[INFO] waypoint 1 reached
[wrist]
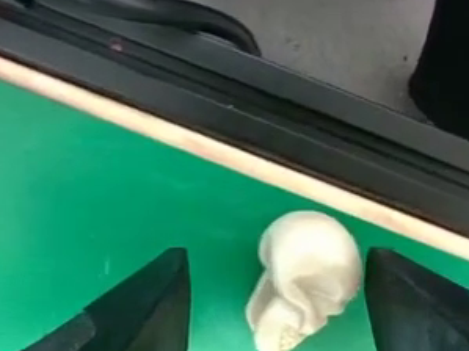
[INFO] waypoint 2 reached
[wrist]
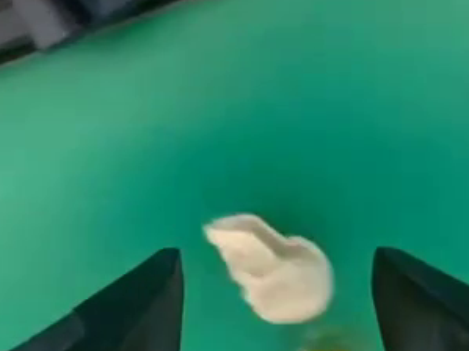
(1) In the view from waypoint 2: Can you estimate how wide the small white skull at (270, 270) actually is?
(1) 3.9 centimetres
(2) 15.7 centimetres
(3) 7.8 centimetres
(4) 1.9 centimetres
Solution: (4)
